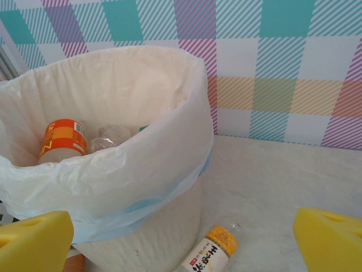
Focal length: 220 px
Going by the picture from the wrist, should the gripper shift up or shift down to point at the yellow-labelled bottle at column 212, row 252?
down
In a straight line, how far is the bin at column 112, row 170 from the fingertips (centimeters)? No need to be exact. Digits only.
8
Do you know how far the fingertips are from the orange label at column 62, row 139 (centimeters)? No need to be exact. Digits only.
26
